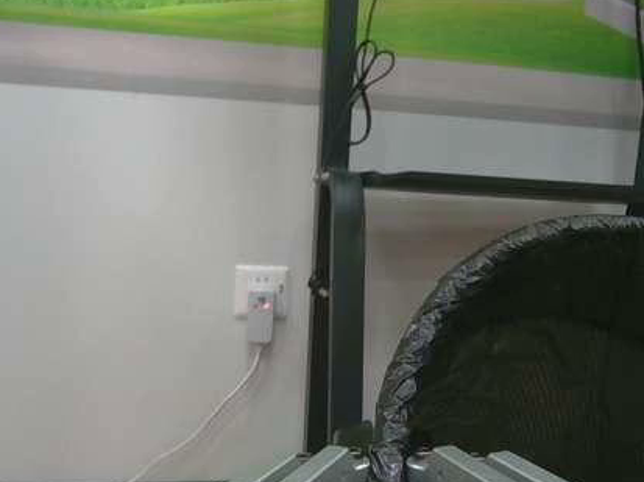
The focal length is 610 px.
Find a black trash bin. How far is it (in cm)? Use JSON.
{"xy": [640, 356], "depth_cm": 26.5}
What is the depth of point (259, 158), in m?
0.97
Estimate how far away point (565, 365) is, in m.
0.26
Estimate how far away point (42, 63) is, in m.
0.89
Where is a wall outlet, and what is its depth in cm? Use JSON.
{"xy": [251, 278], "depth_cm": 99.0}
